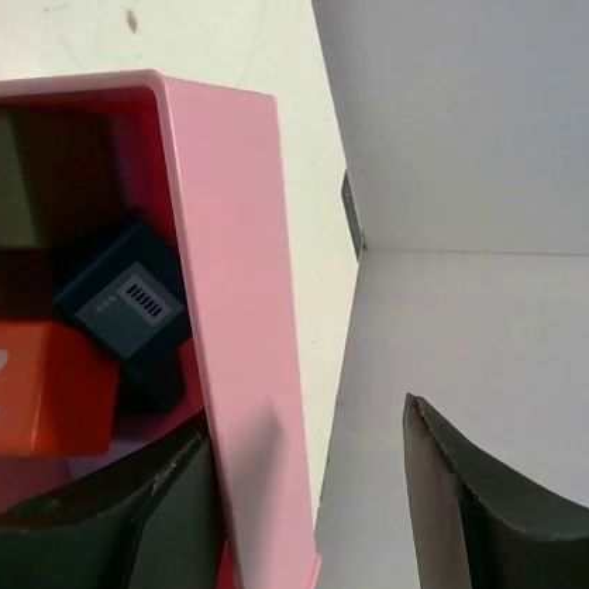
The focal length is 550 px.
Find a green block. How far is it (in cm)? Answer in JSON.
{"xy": [9, 176], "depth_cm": 11.0}
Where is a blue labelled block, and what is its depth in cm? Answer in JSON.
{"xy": [121, 288], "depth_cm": 13.9}
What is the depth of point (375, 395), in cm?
60.1
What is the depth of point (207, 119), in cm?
10.2
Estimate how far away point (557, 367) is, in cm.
58.2
